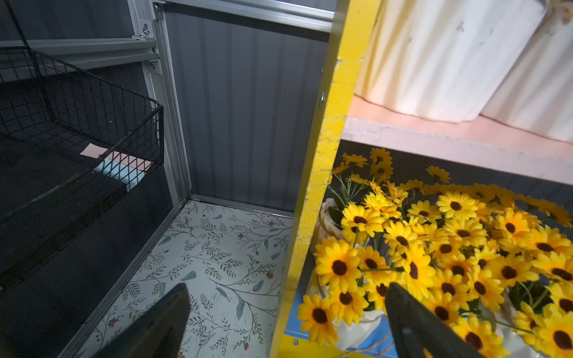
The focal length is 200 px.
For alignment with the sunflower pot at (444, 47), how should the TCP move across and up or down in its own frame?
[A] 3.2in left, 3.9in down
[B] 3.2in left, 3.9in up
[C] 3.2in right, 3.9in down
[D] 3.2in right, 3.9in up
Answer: [D] 3.2in right, 3.9in up
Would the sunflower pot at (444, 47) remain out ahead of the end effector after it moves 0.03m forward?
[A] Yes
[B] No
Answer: [A] Yes
